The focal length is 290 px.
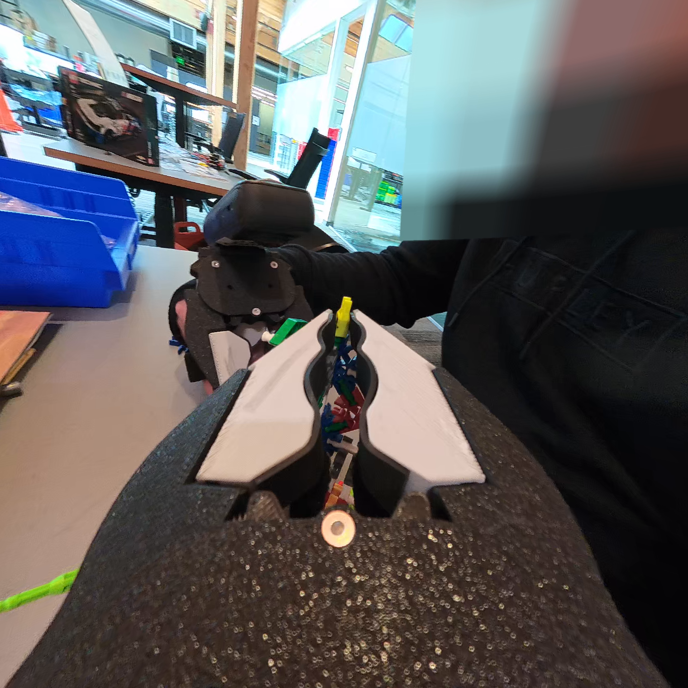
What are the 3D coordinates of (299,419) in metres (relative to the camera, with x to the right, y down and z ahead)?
(-0.012, 0.020, 0.077)

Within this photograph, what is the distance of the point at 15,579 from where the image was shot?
0.147 m

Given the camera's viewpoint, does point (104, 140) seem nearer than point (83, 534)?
No

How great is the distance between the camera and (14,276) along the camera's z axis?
0.285m

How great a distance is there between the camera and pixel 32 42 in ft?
12.758

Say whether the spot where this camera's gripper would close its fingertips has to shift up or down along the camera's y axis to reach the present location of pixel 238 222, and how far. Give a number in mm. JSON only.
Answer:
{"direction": "up", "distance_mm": 47}

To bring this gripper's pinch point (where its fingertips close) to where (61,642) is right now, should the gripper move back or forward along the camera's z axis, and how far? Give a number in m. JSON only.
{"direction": "back", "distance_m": 0.109}

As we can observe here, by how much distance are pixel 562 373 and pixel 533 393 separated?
3.1 cm

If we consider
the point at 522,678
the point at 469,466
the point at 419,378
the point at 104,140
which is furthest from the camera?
the point at 104,140

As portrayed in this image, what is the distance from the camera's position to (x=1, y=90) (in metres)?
3.593

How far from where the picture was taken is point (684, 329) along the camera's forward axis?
197 mm

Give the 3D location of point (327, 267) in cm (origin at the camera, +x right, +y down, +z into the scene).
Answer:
(-2.1, -9.8, 37.2)

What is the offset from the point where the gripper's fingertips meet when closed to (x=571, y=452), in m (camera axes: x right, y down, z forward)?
(0.196, 0.109, 0.098)

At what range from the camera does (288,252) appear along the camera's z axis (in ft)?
1.120

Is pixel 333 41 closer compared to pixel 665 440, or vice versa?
pixel 665 440

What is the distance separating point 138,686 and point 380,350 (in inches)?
3.46

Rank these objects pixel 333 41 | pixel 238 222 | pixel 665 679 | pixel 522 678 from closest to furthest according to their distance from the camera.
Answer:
1. pixel 522 678
2. pixel 238 222
3. pixel 665 679
4. pixel 333 41

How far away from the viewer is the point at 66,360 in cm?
26.5

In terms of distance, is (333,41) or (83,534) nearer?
(83,534)

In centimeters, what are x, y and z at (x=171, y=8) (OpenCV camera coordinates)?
(-268.6, -522.5, 449.4)

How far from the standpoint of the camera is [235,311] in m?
0.207

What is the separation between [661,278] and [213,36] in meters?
6.607

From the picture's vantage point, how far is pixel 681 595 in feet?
0.764

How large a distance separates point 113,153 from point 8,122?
4182 mm

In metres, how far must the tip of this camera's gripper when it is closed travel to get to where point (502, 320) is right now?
0.220

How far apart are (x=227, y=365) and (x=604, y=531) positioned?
335mm

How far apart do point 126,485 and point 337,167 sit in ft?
15.777
